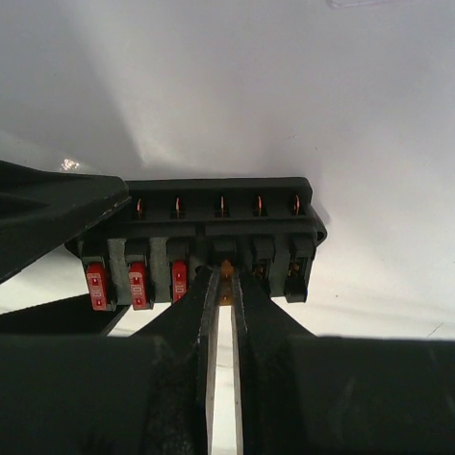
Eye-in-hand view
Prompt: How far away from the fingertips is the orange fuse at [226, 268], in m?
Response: 0.010m

